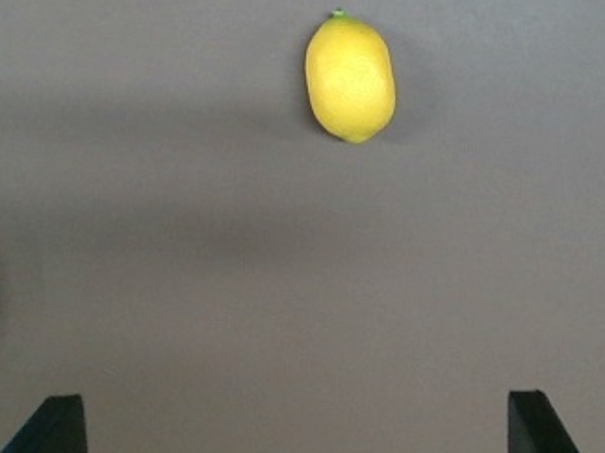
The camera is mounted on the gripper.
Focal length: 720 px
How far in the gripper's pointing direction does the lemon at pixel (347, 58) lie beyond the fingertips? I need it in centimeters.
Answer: 32.9cm
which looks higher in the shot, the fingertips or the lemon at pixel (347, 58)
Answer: the lemon at pixel (347, 58)
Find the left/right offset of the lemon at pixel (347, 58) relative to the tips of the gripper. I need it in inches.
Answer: 0.6in to the right
